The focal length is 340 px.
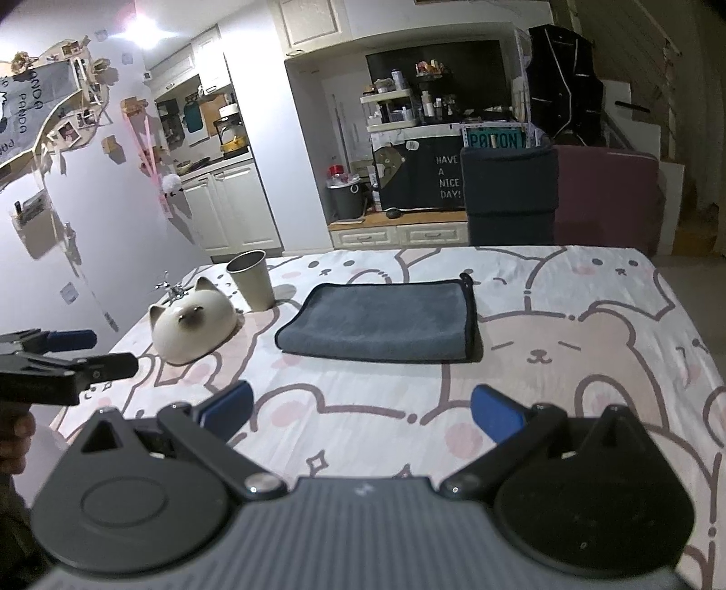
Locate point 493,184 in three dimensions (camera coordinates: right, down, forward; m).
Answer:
(0.485, -0.461, 1.134)

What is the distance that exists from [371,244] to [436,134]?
906 millimetres

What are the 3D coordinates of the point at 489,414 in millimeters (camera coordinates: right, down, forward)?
(48, 40, 117)

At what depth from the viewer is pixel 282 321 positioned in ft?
2.025

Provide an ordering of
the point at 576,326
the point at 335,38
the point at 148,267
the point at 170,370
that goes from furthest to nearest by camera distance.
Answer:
the point at 335,38
the point at 148,267
the point at 170,370
the point at 576,326

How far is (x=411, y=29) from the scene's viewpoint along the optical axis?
1432 mm

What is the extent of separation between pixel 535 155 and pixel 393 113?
1.216 metres

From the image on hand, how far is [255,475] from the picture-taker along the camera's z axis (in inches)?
2.37

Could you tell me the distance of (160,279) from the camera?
3.782 ft

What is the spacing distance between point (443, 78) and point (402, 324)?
78.28 inches

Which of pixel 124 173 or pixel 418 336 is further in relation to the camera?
pixel 124 173

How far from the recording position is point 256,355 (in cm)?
54.8

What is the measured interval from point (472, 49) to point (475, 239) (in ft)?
5.089

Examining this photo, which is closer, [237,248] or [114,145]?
[114,145]

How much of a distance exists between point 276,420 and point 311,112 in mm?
2271

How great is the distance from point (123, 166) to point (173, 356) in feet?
2.902

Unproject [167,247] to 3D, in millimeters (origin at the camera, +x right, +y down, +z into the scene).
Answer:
(-785, -245, 1180)

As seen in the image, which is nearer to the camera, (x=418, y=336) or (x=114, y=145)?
(x=418, y=336)

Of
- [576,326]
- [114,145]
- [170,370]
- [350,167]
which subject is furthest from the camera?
[350,167]

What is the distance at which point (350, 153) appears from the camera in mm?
2482

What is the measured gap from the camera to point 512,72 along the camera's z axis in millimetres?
1653

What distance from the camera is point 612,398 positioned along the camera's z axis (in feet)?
1.067

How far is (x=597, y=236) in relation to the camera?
64.78 inches
